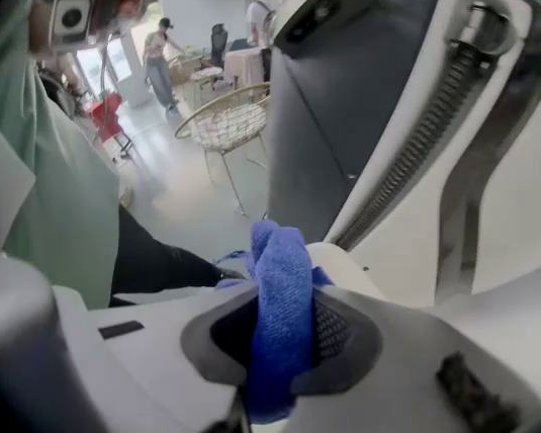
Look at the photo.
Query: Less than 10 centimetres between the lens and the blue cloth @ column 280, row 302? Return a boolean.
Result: true
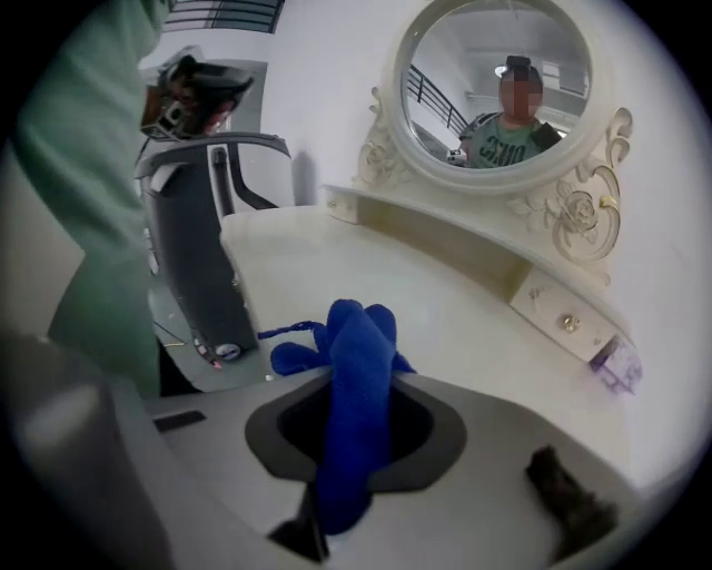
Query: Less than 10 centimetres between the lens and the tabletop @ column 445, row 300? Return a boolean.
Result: false
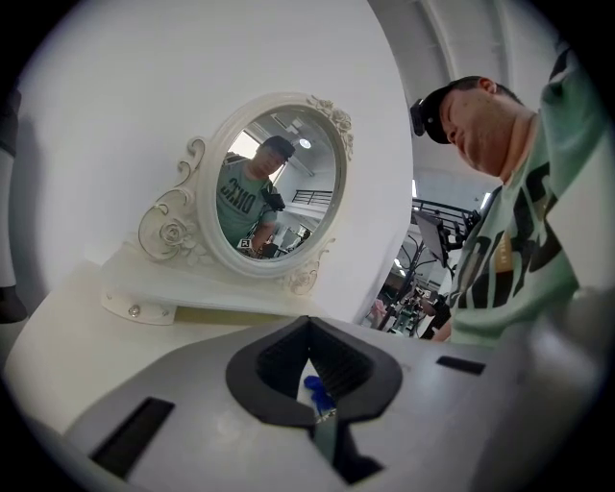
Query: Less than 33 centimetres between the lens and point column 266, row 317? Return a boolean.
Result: false
